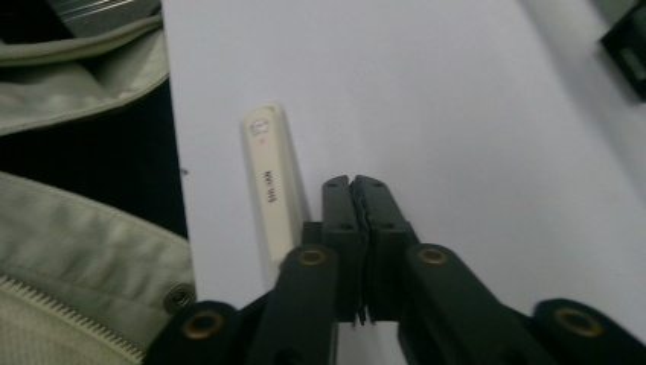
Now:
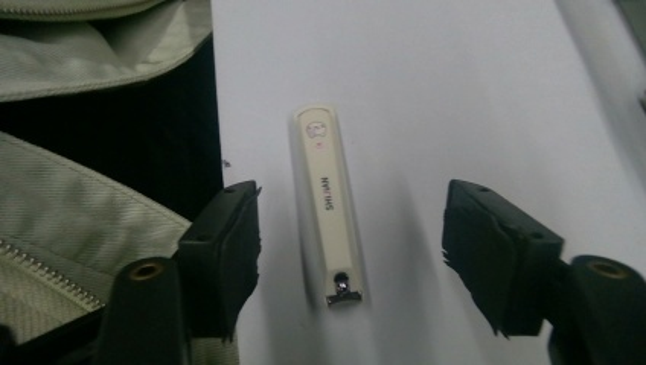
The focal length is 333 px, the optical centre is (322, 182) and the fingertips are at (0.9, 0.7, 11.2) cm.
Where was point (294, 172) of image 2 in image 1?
[246, 169]
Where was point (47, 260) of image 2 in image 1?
[36, 283]
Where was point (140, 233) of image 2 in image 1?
[127, 249]
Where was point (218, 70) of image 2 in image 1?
[173, 85]
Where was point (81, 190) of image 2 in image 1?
[66, 215]
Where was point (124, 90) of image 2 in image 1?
[101, 117]
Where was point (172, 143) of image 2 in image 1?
[158, 163]
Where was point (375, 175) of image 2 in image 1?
[319, 164]
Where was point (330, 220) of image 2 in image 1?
[273, 212]
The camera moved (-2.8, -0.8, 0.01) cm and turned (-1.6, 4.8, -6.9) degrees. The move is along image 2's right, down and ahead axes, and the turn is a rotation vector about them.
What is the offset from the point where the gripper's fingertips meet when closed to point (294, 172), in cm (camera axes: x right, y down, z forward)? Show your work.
Same point in image 1: (246, 169)
Lens distortion: small
Corrected for the turn = (246, 169) rotated by (1.6, -4.8, 6.9) degrees = (219, 148)
Parallax in x = 219 - 294 = -75 px
Pixels from centre = 219 - 322 = -103 px
Depth = (focal length * move right - pixels from centre * move ahead) / parallax = (333 * (-2.8) - (-103) * 0.01) / (-75) = (-932.4 - (-1.03)) / (-75) = -931.37 / (-75) = 12.4 cm
Right of the camera = (x - centre x) * depth / focal length = (294 - 322) * 12.4 / 333 = -1.0 cm
Down from the camera = (y - centre y) * depth / focal length = (172 - 182) * 12.4 / 333 = -0.4 cm
From the fingertips = (right, down, depth) - fingertips = (-1.0, -0.4, 12.4) - (0.9, 0.7, 11.2) = (-1.9, -1.1, 1.2) cm
Between the fingers? maybe
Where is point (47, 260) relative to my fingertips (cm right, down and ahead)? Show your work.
Same point in image 1: (36, 283)
Lens distortion: small
Corrected for the turn = (36, 283) rotated by (1.6, -4.8, 6.9) degrees = (-25, 241)
Parallax in x = -25 - 47 = -72 px
Pixels from centre = -25 - 322 = -347 px
Depth = (focal length * move right - pixels from centre * move ahead) / parallax = (333 * (-2.8) - (-347) * 0.01) / (-72) = (-932.4 - (-3.47)) / (-72) = -928.93 / (-72) = 12.9 cm
Right of the camera ≈ -10.8 cm
Down from the camera ≈ 3.1 cm
From the fingertips = (right, down, depth) - fingertips = (-10.8, 3.1, 12.9) - (0.9, 0.7, 11.2) = (-11.7, 2.4, 1.7) cm
Between the fingers? no
